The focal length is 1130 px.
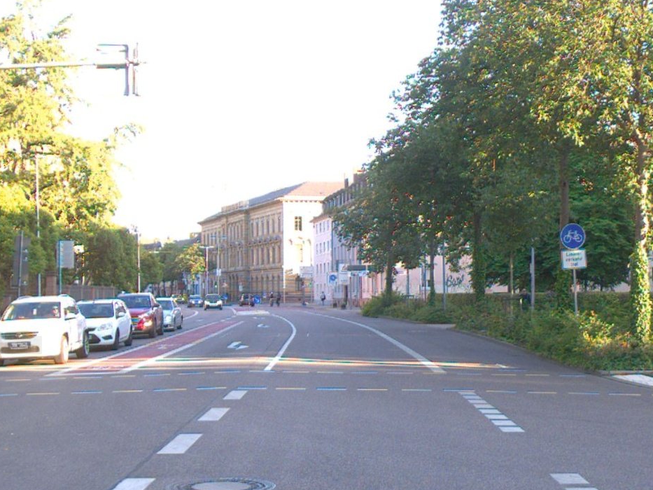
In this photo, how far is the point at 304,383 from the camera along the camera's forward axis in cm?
1945

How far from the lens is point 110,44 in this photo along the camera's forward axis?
20.7m

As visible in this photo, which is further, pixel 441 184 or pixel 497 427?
pixel 441 184

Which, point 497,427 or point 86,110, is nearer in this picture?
point 497,427

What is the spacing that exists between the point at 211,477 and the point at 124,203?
69192mm

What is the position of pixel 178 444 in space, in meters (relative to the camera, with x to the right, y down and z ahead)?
(-1.48, 1.92, 11.50)

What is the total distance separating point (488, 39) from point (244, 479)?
14293 mm

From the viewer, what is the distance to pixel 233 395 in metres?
17.2

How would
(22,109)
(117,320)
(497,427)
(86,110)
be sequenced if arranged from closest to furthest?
(497,427)
(117,320)
(22,109)
(86,110)

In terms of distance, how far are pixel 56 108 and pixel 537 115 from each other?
56.2 metres

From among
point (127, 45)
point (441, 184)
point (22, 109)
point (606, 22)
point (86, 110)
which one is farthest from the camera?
point (86, 110)

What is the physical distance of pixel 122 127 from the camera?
76793 millimetres

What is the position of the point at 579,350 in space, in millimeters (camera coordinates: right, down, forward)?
(5583, 2209, 24558)

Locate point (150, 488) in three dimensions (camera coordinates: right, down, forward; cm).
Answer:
(-136, 180, 883)

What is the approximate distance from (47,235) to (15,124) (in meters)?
10.6

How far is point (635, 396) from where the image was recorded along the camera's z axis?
56.2 ft

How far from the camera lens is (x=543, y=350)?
2852 cm

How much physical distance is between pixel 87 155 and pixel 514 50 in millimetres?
49316

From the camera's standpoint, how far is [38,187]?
242 ft

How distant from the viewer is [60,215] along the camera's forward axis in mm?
76763

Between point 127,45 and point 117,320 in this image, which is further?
point 117,320

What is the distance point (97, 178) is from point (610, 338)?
51709 mm

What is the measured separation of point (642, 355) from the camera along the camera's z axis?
72.7ft
